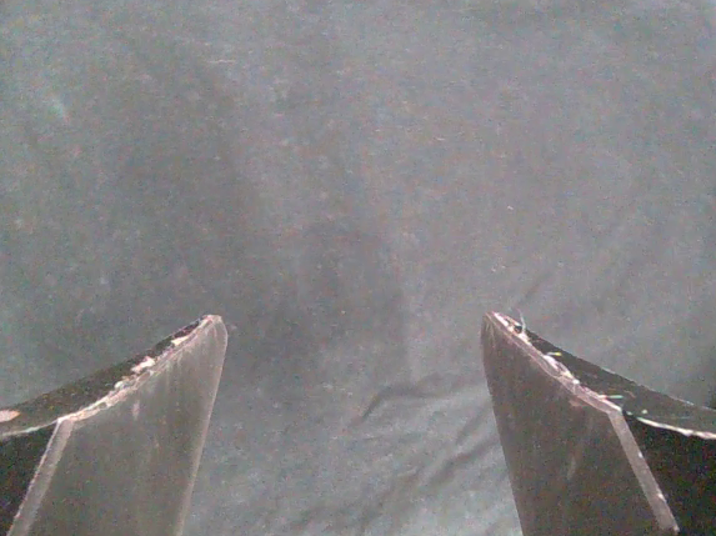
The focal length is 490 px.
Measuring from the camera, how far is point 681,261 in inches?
9.97

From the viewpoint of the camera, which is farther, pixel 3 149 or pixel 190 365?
pixel 3 149

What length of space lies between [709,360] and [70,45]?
338 mm

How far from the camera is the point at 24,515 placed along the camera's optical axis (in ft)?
0.205

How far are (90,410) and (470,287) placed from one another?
165 millimetres

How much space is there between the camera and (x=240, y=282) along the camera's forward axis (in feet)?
0.643

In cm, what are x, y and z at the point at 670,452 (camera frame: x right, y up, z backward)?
(3.9, -2.3, -6.1)

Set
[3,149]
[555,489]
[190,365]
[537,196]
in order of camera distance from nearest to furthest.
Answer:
1. [555,489]
2. [190,365]
3. [3,149]
4. [537,196]

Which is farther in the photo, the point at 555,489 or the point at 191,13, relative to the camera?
the point at 191,13

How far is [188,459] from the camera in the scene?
4.66 inches

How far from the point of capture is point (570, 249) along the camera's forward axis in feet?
0.757

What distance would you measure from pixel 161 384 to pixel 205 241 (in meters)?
0.102

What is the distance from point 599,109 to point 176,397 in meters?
0.237

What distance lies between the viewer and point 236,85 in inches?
8.03

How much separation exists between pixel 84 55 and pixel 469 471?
231mm

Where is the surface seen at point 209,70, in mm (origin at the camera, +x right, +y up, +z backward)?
(-62, 82, -201)

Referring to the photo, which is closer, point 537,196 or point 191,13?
point 191,13

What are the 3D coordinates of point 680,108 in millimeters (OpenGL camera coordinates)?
(173, 86, -260)

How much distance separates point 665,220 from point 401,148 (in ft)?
0.484

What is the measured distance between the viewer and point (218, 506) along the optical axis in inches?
7.02

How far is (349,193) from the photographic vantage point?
207mm

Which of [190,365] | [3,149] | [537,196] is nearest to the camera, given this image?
[190,365]

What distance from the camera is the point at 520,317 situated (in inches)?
8.75
